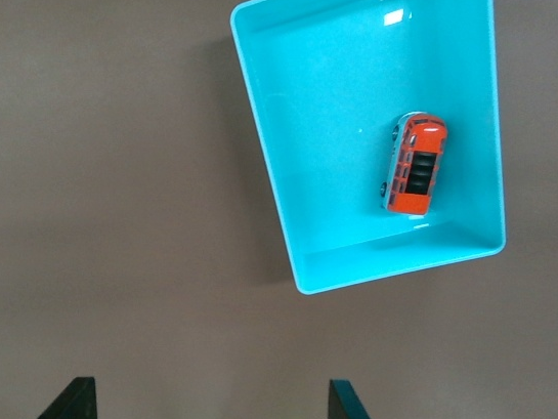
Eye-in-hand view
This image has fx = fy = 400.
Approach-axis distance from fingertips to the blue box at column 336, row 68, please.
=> about 34.9 cm
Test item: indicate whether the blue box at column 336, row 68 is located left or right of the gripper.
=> right
